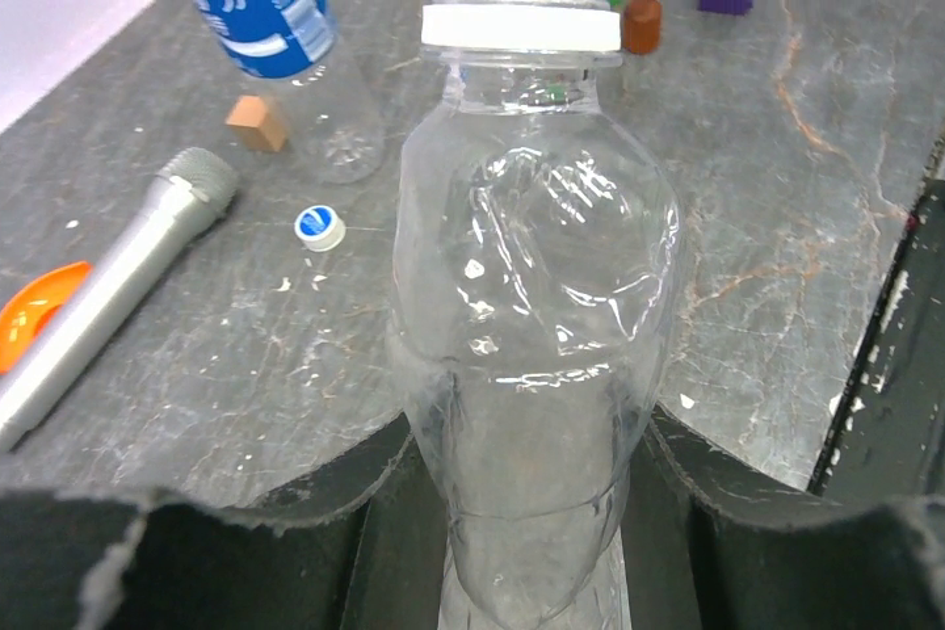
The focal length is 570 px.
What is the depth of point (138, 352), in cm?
38.2
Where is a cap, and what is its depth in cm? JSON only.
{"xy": [318, 226], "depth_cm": 39.2}
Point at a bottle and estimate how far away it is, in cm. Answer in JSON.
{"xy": [276, 33], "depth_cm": 31.4}
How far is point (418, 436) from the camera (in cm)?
10.1
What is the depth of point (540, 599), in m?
0.096
